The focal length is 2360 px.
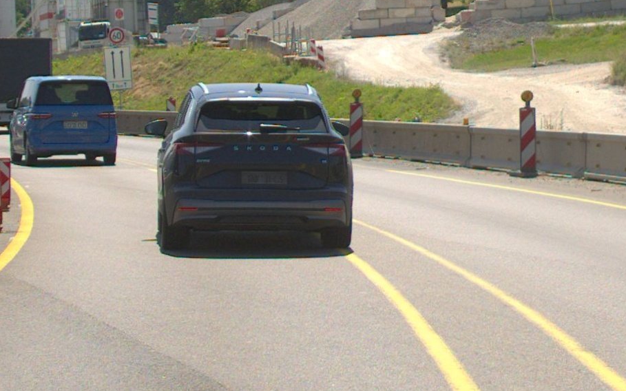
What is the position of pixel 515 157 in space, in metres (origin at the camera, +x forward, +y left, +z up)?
(43.47, -3.73, 0.70)

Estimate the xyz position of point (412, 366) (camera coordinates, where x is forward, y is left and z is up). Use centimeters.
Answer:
(1314, -55, -94)

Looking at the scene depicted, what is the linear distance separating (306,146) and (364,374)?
8.66 meters

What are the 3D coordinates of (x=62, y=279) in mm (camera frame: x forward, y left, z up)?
(19083, 2019, -666)

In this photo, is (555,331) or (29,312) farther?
(29,312)

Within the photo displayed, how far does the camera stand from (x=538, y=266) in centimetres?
2042

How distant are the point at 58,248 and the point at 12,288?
15.6 feet

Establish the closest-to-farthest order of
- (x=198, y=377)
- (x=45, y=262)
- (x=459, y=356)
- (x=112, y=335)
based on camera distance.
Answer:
(x=198, y=377) → (x=459, y=356) → (x=112, y=335) → (x=45, y=262)

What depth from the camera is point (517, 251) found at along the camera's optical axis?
22079 mm

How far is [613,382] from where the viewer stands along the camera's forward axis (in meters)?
12.5

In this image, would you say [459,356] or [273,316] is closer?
[459,356]

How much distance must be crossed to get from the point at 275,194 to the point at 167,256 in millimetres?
1307

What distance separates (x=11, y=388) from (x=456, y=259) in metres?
9.31

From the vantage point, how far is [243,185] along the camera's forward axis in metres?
21.2

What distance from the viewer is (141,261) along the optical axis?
2092cm

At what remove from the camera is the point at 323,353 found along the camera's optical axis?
1383cm

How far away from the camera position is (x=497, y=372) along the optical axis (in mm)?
12950

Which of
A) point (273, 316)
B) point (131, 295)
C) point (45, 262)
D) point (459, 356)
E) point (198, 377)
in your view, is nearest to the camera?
point (198, 377)

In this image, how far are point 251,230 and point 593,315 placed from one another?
604cm

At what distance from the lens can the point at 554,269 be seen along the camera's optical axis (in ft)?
66.5

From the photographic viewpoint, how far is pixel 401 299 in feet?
56.3

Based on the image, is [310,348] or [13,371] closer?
[13,371]

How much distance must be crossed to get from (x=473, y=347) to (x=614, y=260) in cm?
722
